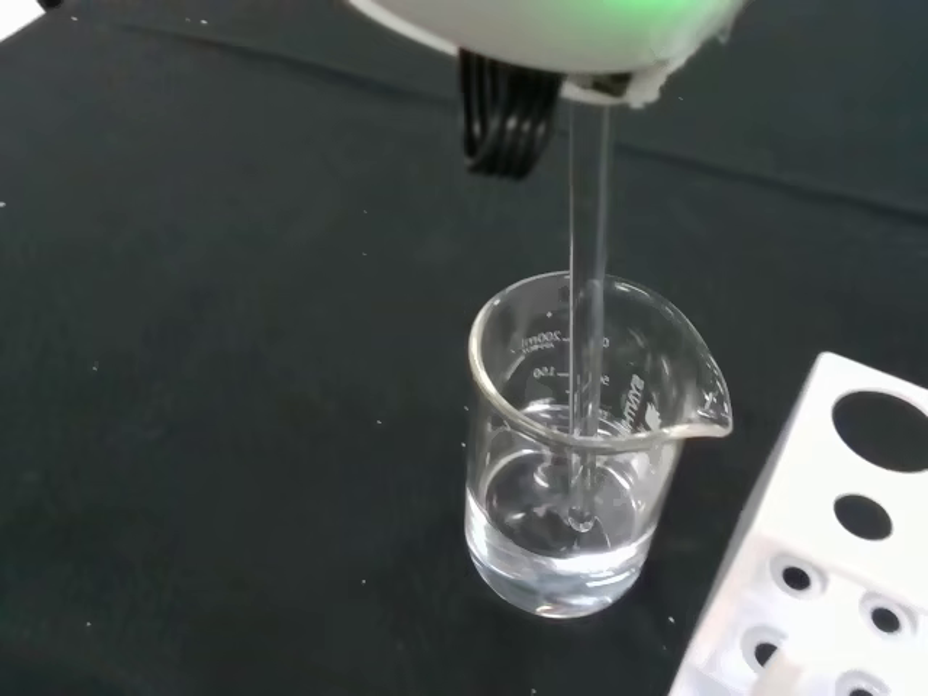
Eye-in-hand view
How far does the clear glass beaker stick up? 3.8 inches.
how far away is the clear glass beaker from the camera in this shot 10.4 inches.
